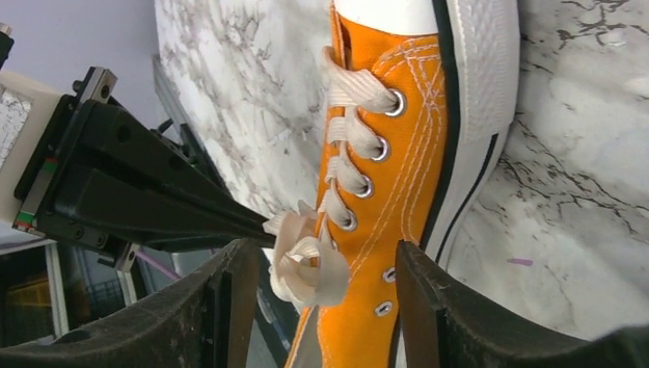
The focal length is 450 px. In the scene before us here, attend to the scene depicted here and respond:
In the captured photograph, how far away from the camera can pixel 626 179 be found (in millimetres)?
129

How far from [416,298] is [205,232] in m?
0.16

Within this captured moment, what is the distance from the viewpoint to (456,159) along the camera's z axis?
15.3 centimetres

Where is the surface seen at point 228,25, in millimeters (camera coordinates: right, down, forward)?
(-85, -142, 408)

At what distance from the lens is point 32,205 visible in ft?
0.62

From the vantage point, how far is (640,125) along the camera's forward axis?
122mm

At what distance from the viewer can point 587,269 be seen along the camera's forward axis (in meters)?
0.15

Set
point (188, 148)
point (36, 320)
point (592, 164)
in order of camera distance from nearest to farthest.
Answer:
point (592, 164) < point (188, 148) < point (36, 320)

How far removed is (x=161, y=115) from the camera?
0.82m

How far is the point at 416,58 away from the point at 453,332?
0.296 ft

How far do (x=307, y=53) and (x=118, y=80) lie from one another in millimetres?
605

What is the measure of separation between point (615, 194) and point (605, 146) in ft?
0.05

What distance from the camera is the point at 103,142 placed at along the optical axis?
0.20 meters

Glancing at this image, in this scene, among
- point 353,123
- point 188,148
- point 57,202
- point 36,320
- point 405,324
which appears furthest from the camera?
point 36,320

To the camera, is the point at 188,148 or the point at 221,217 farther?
the point at 188,148

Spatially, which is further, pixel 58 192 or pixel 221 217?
pixel 221 217

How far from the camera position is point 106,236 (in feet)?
0.75

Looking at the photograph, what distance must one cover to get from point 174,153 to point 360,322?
0.402 feet

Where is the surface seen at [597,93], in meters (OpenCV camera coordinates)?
(0.081, -0.027, 0.131)

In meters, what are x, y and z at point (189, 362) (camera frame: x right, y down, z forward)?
(-0.024, 0.032, 0.082)

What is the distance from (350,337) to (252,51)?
10.13 inches

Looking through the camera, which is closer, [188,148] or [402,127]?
[402,127]

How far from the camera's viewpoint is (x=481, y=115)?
0.14m
